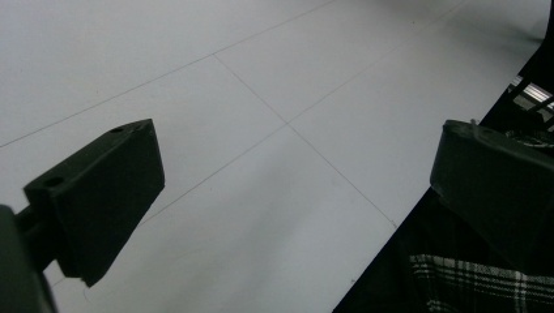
what is distance of the point at (309, 158) to the camera
=> About 20.7 centimetres.
The point at (251, 25) — depth?
=> It's roughly 27.3 centimetres from the lens.
I'd like to know the distance between the point at (251, 25) and the point at (85, 287).
=> That's roughly 24.4 centimetres.
